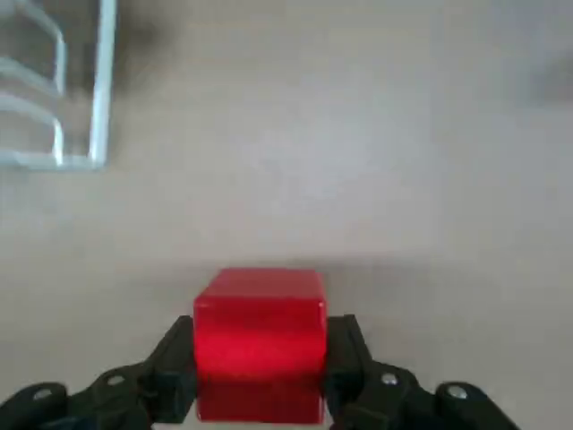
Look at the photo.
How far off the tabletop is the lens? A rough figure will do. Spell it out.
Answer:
Twenty-five centimetres.
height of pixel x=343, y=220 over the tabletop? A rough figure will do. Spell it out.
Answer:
Zero centimetres.
